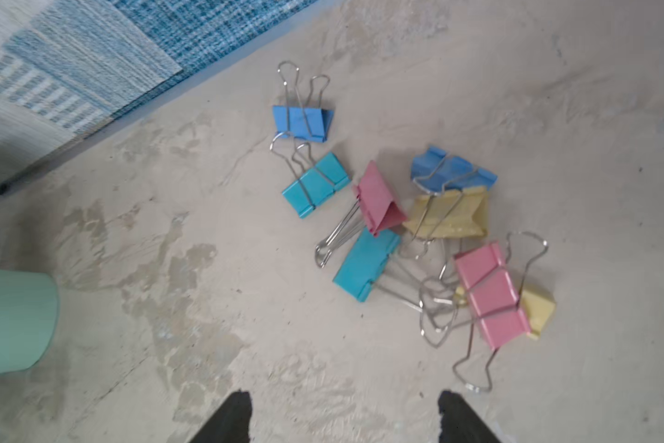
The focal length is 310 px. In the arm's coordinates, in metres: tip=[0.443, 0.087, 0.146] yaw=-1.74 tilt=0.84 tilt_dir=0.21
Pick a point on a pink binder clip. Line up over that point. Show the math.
Pink binder clip: pixel (378, 205)
Going straight down, the gripper lands at: (417, 374)
Gap right in the picture ~ -0.014 m
Gap up in the picture ~ 0.101 m
Picture right, in the arm's axes = (cos(yaw), sin(yaw)) = (cos(-1.74), sin(-1.74)) = (-0.168, -0.986)
Picture up, in the arm's axes = (-sin(yaw), cos(yaw)) = (0.986, -0.168)
Move = gap right * picture right + gap up * picture up = -0.014 * (-0.168, -0.986) + 0.101 * (0.986, -0.168) = (0.102, -0.003) m
Goal = tip + move = (0.443, 0.087) + (0.102, -0.003) = (0.545, 0.084) m
Distance to move = sqrt(0.102**2 + (-0.003)**2) = 0.102 m
Lined up to begin with (within 0.02 m)? 0.102 >= 0.02, so no
